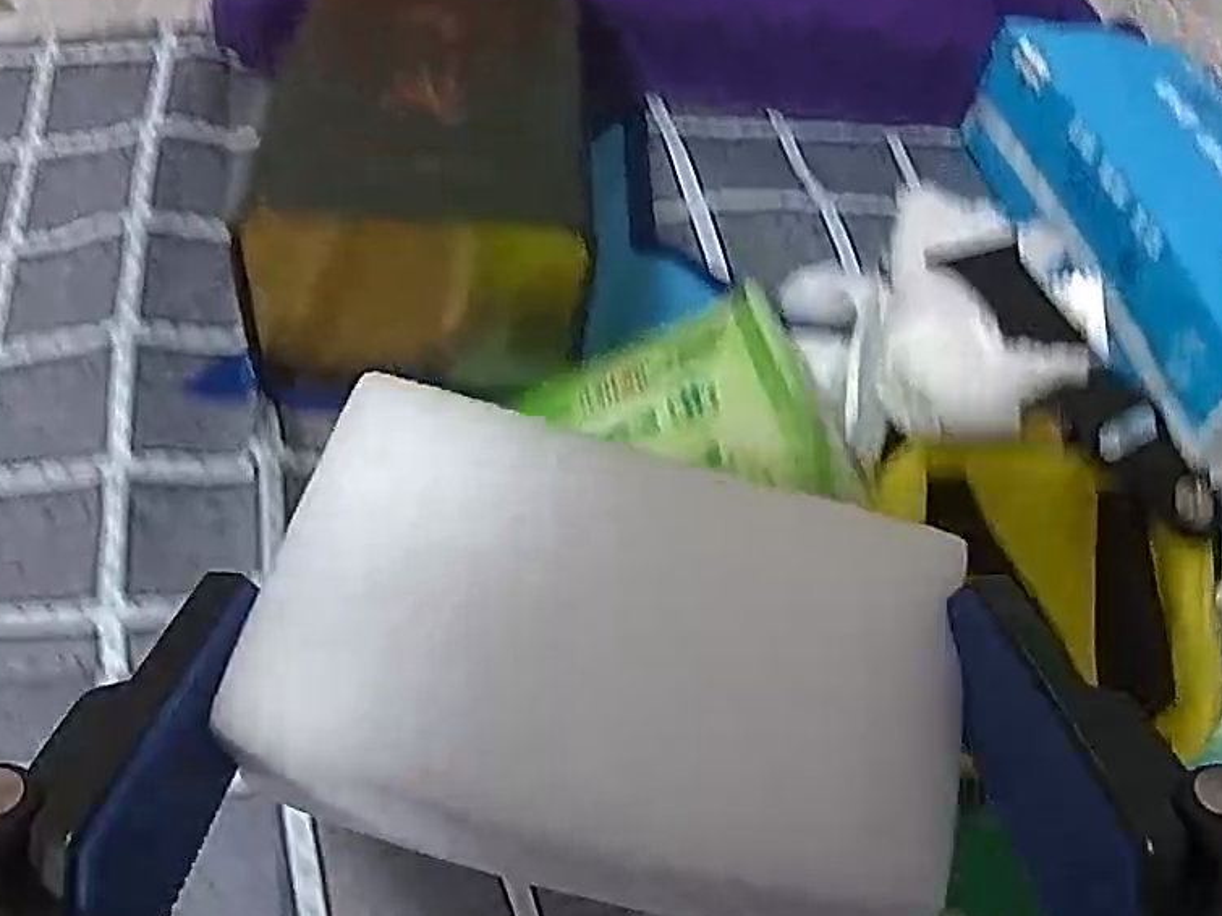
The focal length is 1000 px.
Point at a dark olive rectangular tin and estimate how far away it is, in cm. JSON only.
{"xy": [431, 169], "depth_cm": 21.3}
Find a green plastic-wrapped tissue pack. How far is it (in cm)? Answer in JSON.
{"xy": [706, 395], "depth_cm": 19.5}
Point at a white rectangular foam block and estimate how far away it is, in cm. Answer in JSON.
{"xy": [609, 657], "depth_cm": 9.9}
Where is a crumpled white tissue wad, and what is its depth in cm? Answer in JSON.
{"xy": [949, 330], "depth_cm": 20.2}
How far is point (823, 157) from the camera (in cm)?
33.4
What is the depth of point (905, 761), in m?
0.096
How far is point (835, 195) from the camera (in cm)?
32.1
